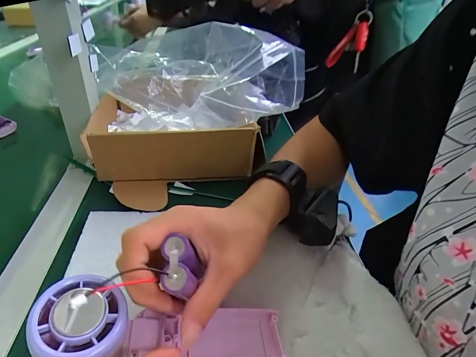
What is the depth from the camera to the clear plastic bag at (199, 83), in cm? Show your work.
Edge pixels: (98, 86), (304, 63)
Real size across the line of sight ~ 31.6 cm
Size in pixels = sqrt((304 - 98)**2 + (86 - 63)**2) = 207 px
Focal length ~ 300 px
Depth = focal length * real size / size in pixels = 300 * 31.6 / 207 = 45.8 cm
